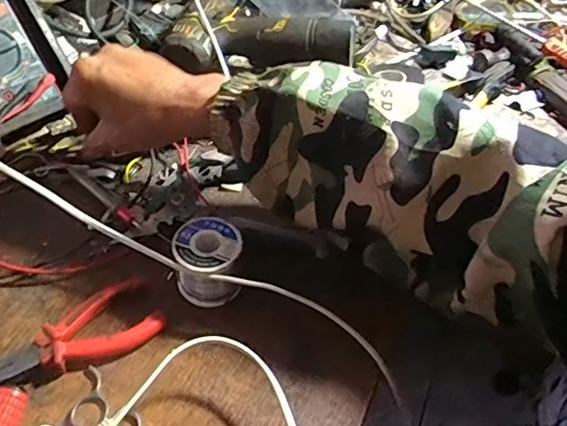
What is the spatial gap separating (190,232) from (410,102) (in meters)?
0.19

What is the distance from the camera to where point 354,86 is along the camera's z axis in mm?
360

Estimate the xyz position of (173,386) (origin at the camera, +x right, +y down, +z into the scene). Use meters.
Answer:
(-0.078, 0.123, 0.367)

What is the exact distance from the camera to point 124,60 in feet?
1.33

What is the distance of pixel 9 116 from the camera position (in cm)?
48.8

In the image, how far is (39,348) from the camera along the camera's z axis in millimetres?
362

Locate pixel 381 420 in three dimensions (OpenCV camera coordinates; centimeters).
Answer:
(22.8, 48.4, 120.7)

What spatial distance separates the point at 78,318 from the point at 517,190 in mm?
315

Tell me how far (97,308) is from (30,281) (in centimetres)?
7.0

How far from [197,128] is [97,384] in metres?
0.20

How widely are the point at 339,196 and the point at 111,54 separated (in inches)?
8.30

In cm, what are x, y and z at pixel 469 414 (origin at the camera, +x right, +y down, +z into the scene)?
(42.2, 45.5, 116.8)

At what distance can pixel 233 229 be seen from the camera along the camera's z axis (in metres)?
0.40

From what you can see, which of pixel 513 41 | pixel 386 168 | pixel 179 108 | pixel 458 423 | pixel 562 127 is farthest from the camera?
pixel 458 423

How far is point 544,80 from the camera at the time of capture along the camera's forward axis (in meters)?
0.57

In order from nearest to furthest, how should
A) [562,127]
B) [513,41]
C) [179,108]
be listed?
1. [179,108]
2. [562,127]
3. [513,41]

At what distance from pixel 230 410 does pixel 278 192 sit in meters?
0.16

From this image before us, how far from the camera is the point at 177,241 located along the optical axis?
389 mm

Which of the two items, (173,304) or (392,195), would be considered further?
(173,304)

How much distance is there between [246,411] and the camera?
0.36 m

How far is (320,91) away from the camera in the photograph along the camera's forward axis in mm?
355

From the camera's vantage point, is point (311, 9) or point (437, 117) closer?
point (437, 117)

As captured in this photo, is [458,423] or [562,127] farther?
[458,423]
